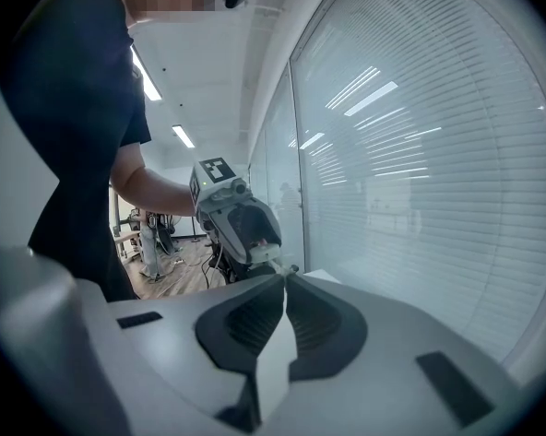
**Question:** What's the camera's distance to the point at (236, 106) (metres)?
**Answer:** 2.707 metres

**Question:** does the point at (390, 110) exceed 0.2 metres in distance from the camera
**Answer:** yes

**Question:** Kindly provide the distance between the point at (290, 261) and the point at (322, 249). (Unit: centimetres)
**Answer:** 59.2 centimetres

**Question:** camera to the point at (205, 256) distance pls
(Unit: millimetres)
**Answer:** 3110 millimetres

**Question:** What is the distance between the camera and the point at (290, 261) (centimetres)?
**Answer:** 130.0 centimetres

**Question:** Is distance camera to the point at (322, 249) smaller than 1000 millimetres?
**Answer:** yes

